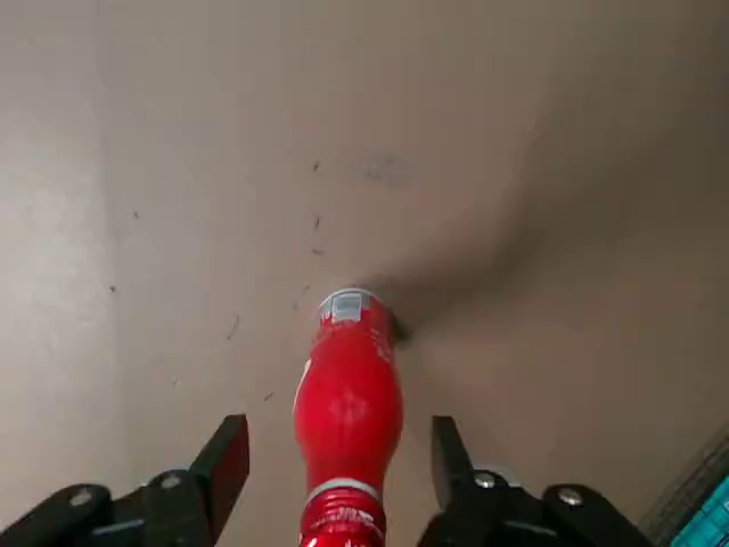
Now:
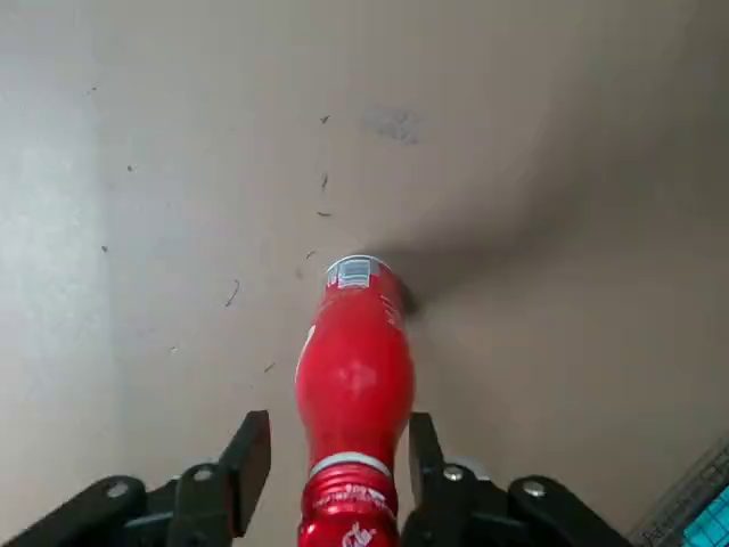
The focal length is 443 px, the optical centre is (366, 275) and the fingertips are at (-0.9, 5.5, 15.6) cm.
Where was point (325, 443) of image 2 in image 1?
[320, 471]
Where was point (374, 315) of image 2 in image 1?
[365, 348]
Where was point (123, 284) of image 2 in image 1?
[129, 320]
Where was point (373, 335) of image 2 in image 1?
[363, 368]
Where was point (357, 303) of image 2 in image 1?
[349, 338]
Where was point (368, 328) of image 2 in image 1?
[359, 362]
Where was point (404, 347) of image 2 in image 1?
[394, 378]
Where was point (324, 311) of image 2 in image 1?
[318, 346]
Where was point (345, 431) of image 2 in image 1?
[338, 459]
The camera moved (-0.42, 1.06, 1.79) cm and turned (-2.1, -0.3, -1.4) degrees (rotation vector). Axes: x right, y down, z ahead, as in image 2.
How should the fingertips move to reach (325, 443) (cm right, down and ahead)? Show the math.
Same point in image 1: (320, 471)
Lens distortion: small
With the camera's turn undone = (320, 471) rotated by (2.1, 0.3, 1.4) degrees = (319, 451)
Disparity in y = 451 − 443 = 8 px, too small to triangulate
Estimated depth ≈ 14.1 cm
Right of the camera = (x − centre x) × depth / focal length = (325 − 366) × 14.1 / 443 = -1.3 cm
Down from the camera = (y − centre y) × depth / focal length = (443 − 275) × 14.1 / 443 = 5.3 cm
From the fingertips = (right, down, depth) − fingertips = (-1.3, 5.3, 14.1) − (-0.9, 5.5, 15.6) = (-0.4, -0.2, -1.5) cm
Between the fingers? yes
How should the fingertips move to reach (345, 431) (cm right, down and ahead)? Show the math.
Same point in image 1: (338, 459)
Lens distortion: small, but the parallax is too slight for a reliable depth
Estimated depth ≈ 14.2 cm
Right of the camera = (x − centre x) × depth / focal length = (345 − 366) × 14.2 / 443 = -0.7 cm
Down from the camera = (y − centre y) × depth / focal length = (431 − 275) × 14.2 / 443 = 5.0 cm
From the fingertips = (right, down, depth) − fingertips = (-0.7, 5.0, 14.2) − (-0.9, 5.5, 15.6) = (0.2, -0.5, -1.4) cm
Between the fingers? yes
